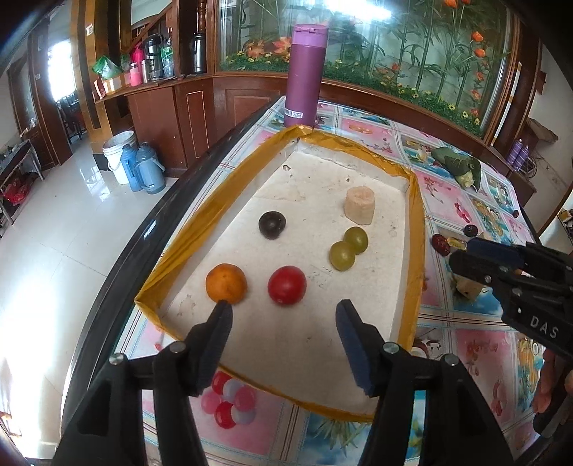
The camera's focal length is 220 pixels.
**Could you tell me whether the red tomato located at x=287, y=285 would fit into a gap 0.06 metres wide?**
Yes.

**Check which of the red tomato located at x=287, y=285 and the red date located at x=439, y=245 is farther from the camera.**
The red date is the farther one.

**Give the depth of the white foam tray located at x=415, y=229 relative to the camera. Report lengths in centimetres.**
It's 20 centimetres away.

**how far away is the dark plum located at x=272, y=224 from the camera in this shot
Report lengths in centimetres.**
Close to 20 centimetres.

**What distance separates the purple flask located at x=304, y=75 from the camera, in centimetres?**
The depth is 30 centimetres.

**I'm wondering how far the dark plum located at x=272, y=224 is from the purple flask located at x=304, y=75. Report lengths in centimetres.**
Close to 30 centimetres.

